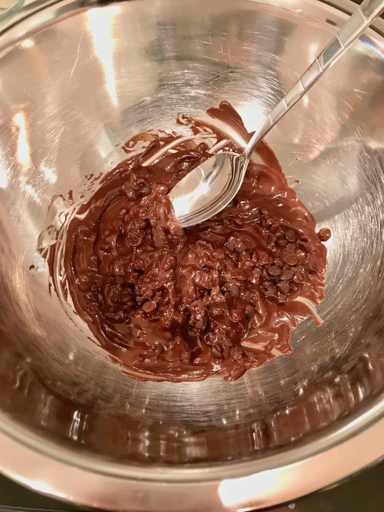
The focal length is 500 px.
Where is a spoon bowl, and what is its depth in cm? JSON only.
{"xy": [208, 188], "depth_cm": 31.8}
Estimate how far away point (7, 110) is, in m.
0.286
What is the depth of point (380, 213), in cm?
29.6
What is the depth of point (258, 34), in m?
0.300
